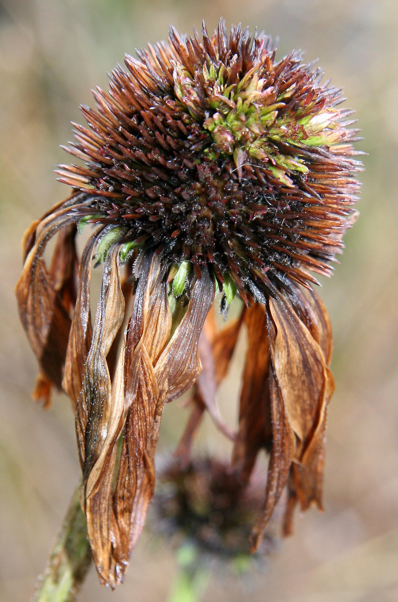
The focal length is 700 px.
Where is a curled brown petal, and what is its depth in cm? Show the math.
Position in the image: (141, 389)
Edges: (119, 577), (155, 254)
Size in pixels = sqrt((155 - 119)^2 + (577 - 254)^2) = 325 px
Actual size: about 3.8 cm
Depth = focal length * actual size / size in pixels = 700 * 3.8 / 325 = 8.2 cm
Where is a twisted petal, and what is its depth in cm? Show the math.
Position in the image: (171, 387)
Edges: (130, 551), (207, 271)
Size in pixels = sqrt((207 - 130)^2 + (551 - 271)^2) = 290 px
Actual size: about 3.4 cm
Depth = focal length * actual size / size in pixels = 700 * 3.4 / 290 = 8.2 cm
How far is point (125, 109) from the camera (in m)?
0.085
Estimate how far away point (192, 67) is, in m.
0.083
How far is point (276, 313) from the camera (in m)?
0.086
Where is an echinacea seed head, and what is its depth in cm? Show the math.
Position in the image: (222, 158)
Edges: (94, 96), (349, 221)
Size in pixels = sqrt((349 - 94)^2 + (221 - 96)^2) = 284 px
Actual size: about 3.3 cm
Depth = focal length * actual size / size in pixels = 700 * 3.3 / 284 = 8.1 cm
